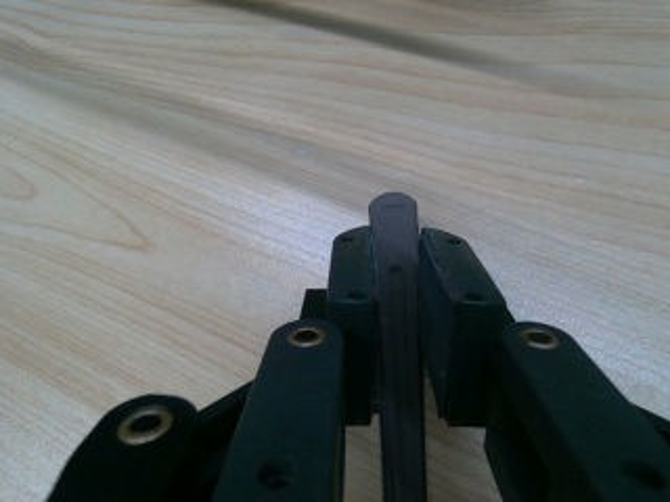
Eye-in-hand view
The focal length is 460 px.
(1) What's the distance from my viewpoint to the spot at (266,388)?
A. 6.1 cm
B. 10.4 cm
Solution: A
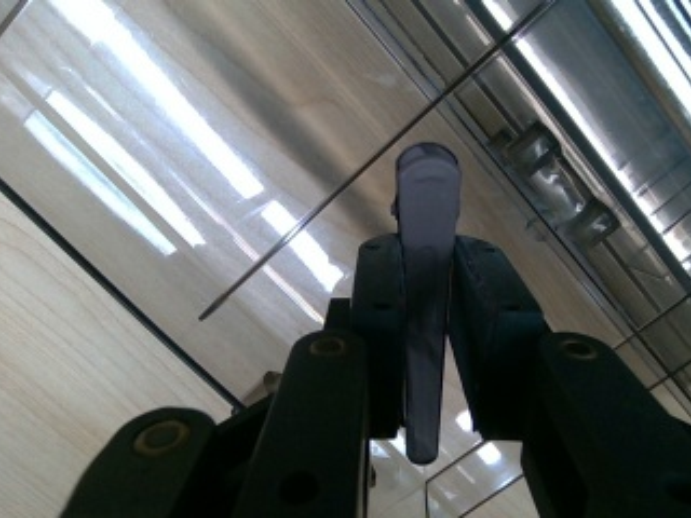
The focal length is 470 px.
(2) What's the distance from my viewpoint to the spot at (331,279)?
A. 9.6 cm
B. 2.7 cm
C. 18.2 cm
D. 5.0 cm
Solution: C
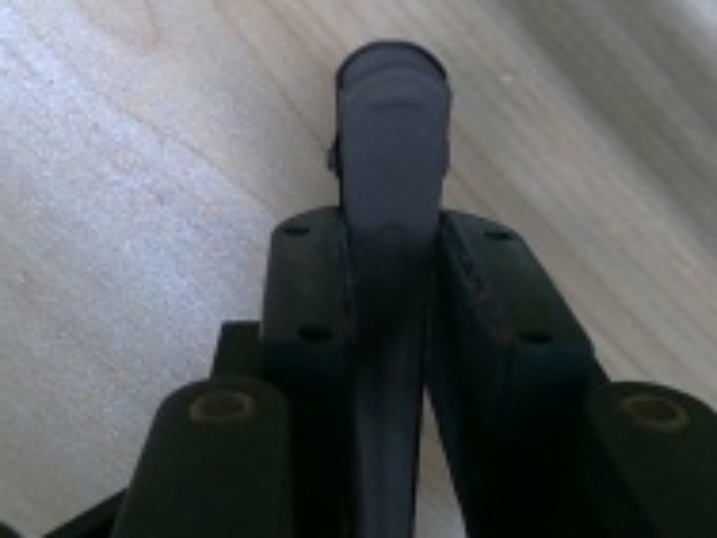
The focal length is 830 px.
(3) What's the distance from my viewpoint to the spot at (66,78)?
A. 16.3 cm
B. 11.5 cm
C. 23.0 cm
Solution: B
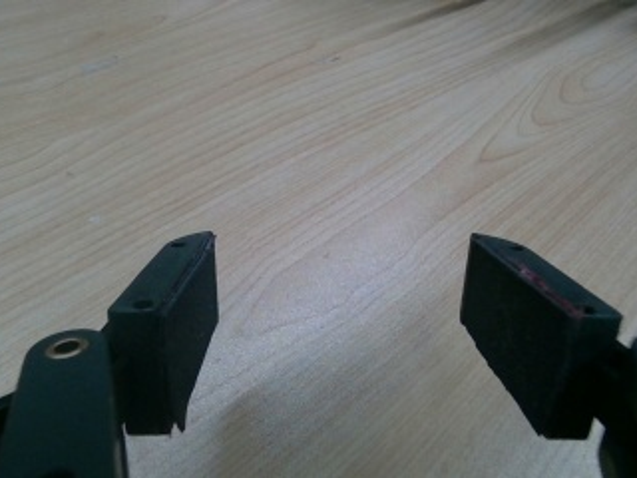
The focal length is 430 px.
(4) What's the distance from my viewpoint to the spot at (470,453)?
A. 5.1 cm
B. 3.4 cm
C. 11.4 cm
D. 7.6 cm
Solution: C
